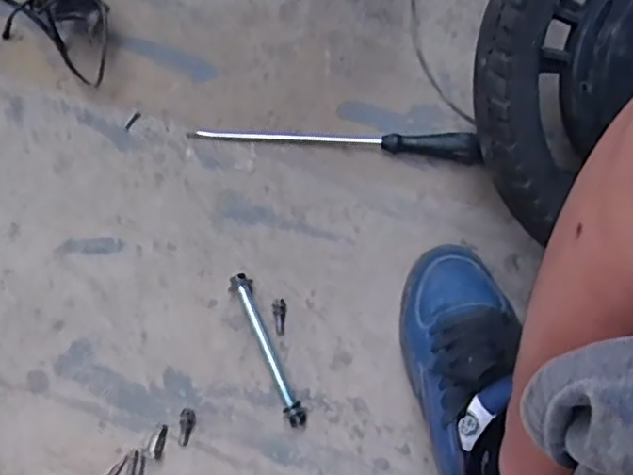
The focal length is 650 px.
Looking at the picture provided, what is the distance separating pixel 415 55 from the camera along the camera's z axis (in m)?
0.686

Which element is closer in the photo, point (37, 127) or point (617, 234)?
point (617, 234)

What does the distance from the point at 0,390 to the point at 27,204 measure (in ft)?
0.593

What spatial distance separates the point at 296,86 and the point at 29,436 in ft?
1.407

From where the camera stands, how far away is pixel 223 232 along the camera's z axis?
645mm

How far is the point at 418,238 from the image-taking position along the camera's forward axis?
0.648 meters

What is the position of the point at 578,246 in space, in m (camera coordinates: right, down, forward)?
(0.114, 0.004, 0.283)

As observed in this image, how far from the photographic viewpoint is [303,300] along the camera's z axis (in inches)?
24.69

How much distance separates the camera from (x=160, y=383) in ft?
2.012

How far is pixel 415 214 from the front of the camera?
2.136 ft

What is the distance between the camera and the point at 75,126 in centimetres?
67.5

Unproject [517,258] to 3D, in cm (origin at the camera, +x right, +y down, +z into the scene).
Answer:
(19.5, 2.1, 63.4)

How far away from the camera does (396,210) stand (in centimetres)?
65.6

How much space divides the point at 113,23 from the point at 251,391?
0.409m

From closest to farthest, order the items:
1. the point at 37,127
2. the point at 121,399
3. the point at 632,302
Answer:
the point at 632,302 → the point at 121,399 → the point at 37,127

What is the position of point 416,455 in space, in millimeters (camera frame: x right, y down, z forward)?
(91, 198, 595)

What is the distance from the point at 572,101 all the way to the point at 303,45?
0.933 feet

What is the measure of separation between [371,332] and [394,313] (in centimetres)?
2.8

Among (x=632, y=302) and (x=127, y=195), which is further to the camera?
(x=127, y=195)

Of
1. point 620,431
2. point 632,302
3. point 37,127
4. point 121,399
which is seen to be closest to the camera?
point 620,431

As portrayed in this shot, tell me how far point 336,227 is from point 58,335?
0.934 feet

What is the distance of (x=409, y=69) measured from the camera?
68.1 cm

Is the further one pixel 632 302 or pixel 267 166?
pixel 267 166
